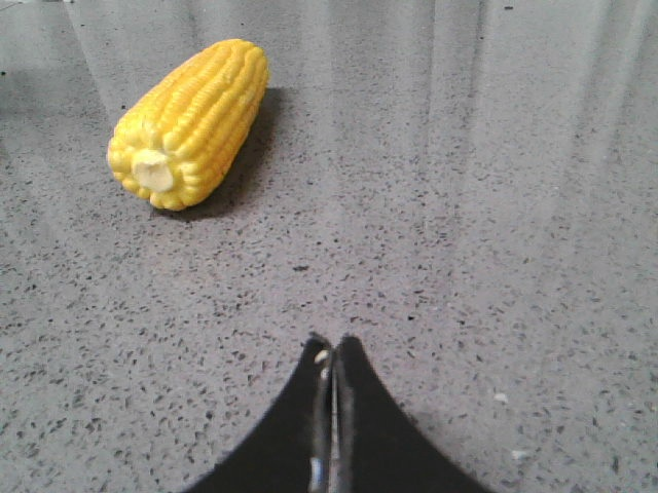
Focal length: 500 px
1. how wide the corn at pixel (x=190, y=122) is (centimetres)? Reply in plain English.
The breadth of the corn at pixel (x=190, y=122) is about 5.0cm.
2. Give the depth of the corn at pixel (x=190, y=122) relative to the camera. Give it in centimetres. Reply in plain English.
The depth of the corn at pixel (x=190, y=122) is 21.7cm.
